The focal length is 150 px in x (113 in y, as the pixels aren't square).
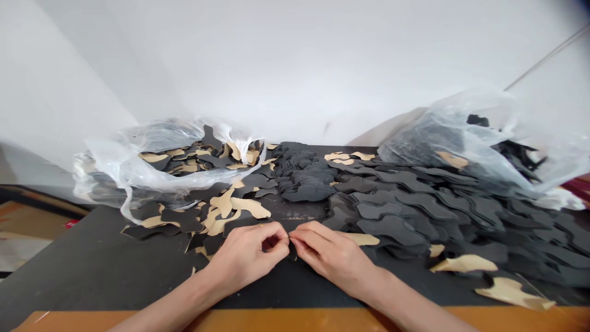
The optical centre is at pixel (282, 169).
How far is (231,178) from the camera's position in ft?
1.240

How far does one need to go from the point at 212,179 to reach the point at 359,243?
0.340m

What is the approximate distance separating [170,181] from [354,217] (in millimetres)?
354

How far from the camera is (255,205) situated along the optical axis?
1.044ft

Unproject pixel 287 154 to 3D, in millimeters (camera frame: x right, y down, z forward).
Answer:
(15, -61, 444)

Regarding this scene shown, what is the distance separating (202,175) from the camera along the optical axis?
1.066 feet

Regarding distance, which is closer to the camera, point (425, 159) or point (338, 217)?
point (338, 217)

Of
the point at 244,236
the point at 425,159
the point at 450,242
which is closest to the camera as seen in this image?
the point at 244,236

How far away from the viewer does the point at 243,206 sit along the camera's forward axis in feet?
1.031

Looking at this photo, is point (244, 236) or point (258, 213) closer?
point (244, 236)

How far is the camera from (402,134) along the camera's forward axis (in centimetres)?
44.8

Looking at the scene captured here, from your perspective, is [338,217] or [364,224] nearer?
[364,224]

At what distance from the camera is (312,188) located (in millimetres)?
323

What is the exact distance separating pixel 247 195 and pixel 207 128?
10.18 inches

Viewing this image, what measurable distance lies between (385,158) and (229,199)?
522 mm

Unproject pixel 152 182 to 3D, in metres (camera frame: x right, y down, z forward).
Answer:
(-0.225, 0.031, 0.250)

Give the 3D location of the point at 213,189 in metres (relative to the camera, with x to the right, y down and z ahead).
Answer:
(-0.163, 0.063, 0.343)

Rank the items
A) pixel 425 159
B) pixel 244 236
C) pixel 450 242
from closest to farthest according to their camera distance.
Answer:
pixel 244 236 → pixel 450 242 → pixel 425 159

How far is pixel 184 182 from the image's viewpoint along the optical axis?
28.5 centimetres

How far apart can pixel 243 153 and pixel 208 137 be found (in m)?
0.127

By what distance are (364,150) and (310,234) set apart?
53.0cm

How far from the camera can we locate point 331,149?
22.15 inches

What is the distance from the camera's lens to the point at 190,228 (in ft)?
0.869
